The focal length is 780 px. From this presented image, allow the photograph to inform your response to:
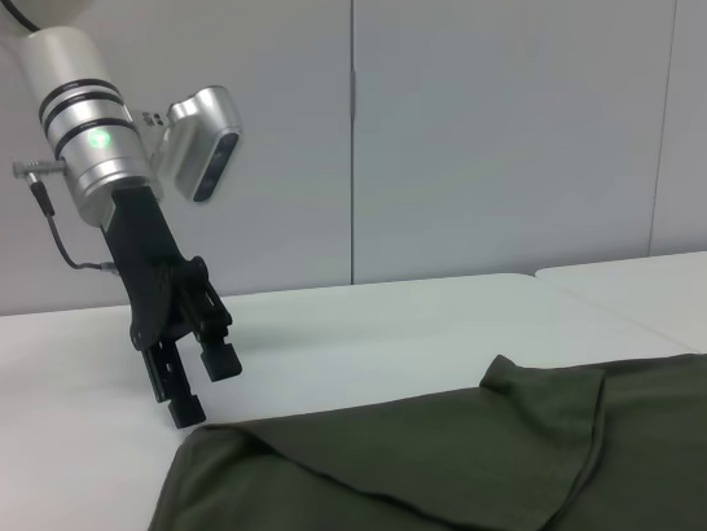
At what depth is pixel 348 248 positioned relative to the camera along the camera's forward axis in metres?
0.848

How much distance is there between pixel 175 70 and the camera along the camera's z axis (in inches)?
29.37

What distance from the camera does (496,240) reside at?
900mm

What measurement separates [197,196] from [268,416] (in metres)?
0.168

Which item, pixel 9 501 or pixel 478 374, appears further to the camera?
pixel 478 374

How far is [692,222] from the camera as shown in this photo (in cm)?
97.1

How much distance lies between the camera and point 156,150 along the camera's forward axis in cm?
57.2

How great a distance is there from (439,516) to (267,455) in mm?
112

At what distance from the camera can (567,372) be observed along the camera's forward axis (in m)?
0.578

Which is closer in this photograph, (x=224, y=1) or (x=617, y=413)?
(x=617, y=413)

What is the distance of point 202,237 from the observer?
0.796m

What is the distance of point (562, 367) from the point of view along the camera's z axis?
606 millimetres

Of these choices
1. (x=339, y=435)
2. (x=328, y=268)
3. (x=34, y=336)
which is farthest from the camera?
(x=328, y=268)

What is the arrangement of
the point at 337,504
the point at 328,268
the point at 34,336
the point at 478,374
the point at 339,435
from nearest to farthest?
the point at 337,504 → the point at 339,435 → the point at 478,374 → the point at 34,336 → the point at 328,268

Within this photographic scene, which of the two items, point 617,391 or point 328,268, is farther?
point 328,268

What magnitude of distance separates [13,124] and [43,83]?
0.708 feet

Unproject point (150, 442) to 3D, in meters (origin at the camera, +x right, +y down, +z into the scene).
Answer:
(-0.129, 0.113, 0.499)

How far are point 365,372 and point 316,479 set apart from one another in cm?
18.5

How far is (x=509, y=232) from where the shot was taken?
0.902 metres

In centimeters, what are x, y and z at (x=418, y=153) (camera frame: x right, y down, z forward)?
(7.0, -12.0, 84.3)

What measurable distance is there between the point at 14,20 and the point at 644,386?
1.670 ft

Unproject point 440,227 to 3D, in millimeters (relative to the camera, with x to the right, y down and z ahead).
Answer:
(97, -43, 874)

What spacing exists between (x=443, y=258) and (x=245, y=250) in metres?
0.226
